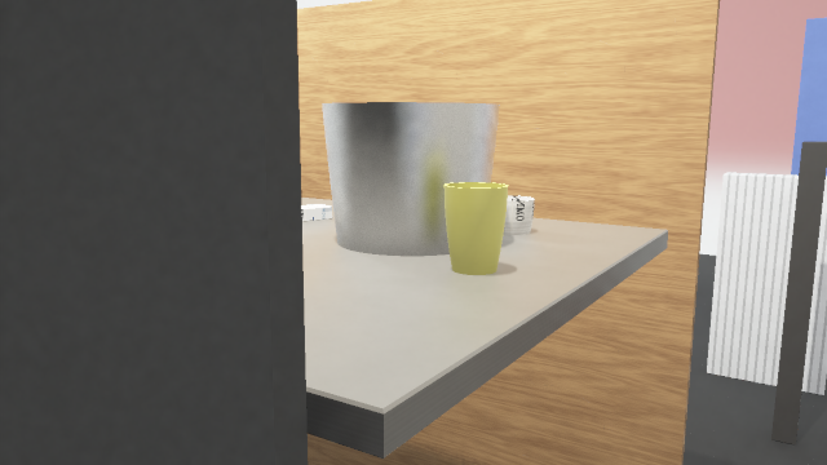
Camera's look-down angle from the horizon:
10°
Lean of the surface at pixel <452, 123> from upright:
5°
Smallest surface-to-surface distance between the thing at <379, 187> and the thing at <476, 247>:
42 millimetres
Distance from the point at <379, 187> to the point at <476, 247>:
150 millimetres
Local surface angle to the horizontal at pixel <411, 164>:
85°
